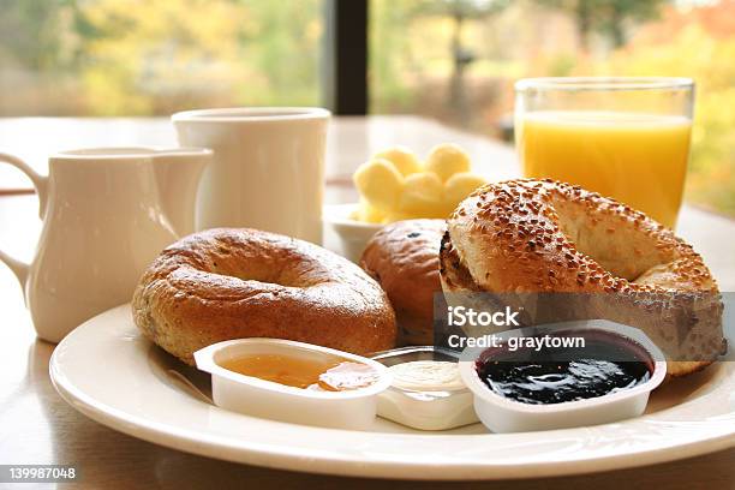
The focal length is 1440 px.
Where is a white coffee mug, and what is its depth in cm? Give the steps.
Position in the image: (260, 167)
Edge pixels: (174, 114), (321, 205)
Size in pixels = √((321 - 174)² + (205 - 114)²) = 173 px
Actual size ≈ 7.9 cm
Distance = focal length × actual size / size in pixels = 1440 × 7.9 / 173 = 65.8 cm
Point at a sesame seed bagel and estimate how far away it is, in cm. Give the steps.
Position in the image: (586, 263)
Edge pixels: (454, 213), (721, 316)
Size in pixels = √((721 - 454)² + (316 - 213)²) = 286 px
Actual size ≈ 10.3 cm
Distance = focal length × actual size / size in pixels = 1440 × 10.3 / 286 = 51.9 cm
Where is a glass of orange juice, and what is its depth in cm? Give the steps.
Position in the image: (609, 137)
Edge pixels: (515, 111), (688, 159)
Size in pixels = √((688 - 515)² + (159 - 111)²) = 180 px
Actual size ≈ 8.9 cm
Distance = focal length × actual size / size in pixels = 1440 × 8.9 / 180 = 71.2 cm
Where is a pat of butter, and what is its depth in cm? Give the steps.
Position in the image: (428, 396)
Edge pixels: (381, 393), (471, 402)
Size in pixels = √((471 - 381)² + (402 - 393)²) = 90 px
Actual size ≈ 3.1 cm
Distance = focal length × actual size / size in pixels = 1440 × 3.1 / 90 = 49.6 cm
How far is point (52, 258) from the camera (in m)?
0.57
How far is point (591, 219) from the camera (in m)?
0.55
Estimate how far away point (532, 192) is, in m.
0.54
